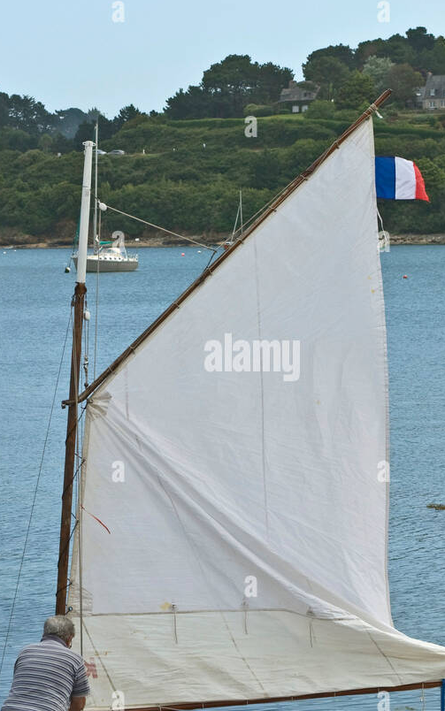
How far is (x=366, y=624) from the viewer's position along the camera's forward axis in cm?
1519

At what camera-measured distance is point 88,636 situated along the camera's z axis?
1501 cm

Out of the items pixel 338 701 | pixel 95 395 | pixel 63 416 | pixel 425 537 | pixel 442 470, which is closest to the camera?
pixel 95 395

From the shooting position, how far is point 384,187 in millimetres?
15440

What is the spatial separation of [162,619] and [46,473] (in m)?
26.8

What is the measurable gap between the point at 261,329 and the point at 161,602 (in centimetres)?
292

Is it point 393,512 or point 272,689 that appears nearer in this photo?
point 272,689

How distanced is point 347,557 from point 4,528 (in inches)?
757

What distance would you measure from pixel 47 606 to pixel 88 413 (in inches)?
470

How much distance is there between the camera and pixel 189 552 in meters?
15.1

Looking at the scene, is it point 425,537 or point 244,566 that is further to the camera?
point 425,537

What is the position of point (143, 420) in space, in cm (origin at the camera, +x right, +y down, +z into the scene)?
(-78, 64, 1489)

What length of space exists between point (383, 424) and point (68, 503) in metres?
3.33

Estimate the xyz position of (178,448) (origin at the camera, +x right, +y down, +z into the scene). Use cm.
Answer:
(-44, 93, 1499)

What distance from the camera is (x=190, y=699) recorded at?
1497 centimetres

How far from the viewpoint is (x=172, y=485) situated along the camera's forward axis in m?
15.0

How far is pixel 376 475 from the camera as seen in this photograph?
1555 centimetres

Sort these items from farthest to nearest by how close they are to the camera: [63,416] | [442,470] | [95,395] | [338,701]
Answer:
[63,416]
[442,470]
[338,701]
[95,395]

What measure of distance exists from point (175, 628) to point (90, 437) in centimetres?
211

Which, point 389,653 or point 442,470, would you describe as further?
point 442,470

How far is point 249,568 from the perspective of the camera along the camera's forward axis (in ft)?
49.6

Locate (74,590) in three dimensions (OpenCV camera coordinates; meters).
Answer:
(-1.48, 2.35, 15.08)

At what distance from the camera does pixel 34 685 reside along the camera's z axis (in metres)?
13.3
